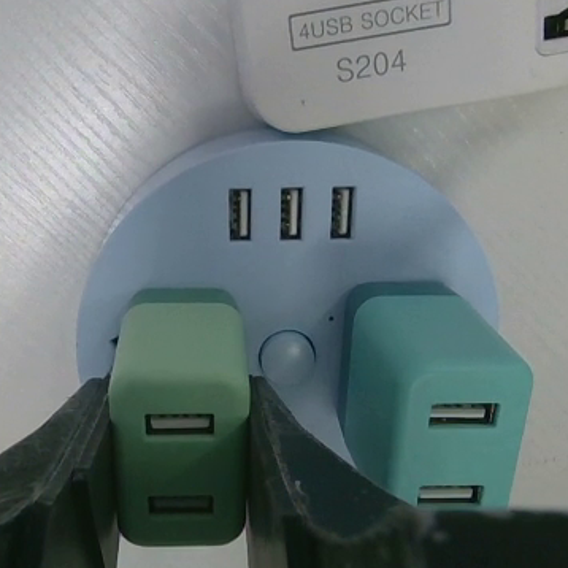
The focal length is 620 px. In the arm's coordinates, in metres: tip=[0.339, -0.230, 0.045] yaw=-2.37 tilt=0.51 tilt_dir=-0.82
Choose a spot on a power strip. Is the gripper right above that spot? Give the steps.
Power strip: at (360, 24)
Where the gripper would land: (192, 382)
Error right in the image ≈ 0.034 m
Error up in the image ≈ 0.078 m
Image right, in the arm's axes = (cos(yaw), sin(yaw)) = (cos(-2.37), sin(-2.37)) = (-0.717, -0.697)
Image up, in the arm's axes = (-sin(yaw), cos(yaw)) = (0.697, -0.717)
Move = error right · image right + error up · image up = 0.034 · (-0.717, -0.697) + 0.078 · (0.697, -0.717) = (0.030, -0.080) m
New position = tip + move = (0.339, -0.230) + (0.030, -0.080) = (0.369, -0.310) m
Distance to move = √(0.030² + (-0.080)²) = 0.085 m
Lined up (within 0.02 m)? 0.085 ≥ 0.02, so no
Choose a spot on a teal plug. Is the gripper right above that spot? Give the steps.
Teal plug: at (435, 389)
Where the gripper would land: (192, 382)
Error right in the image ≈ 0.045 m
Error up in the image ≈ 0.016 m
Image right, in the arm's axes = (cos(yaw), sin(yaw)) = (cos(-2.37), sin(-2.37)) = (-0.717, -0.697)
Image up, in the arm's axes = (-sin(yaw), cos(yaw)) = (0.697, -0.717)
Move = error right · image right + error up · image up = 0.045 · (-0.717, -0.697) + 0.016 · (0.697, -0.717) = (-0.021, -0.043) m
New position = tip + move = (0.339, -0.230) + (-0.021, -0.043) = (0.318, -0.273) m
Distance to move = √((-0.021)² + (-0.043)²) = 0.048 m
Lined up (within 0.02 m)? 0.048 ≥ 0.02, so no
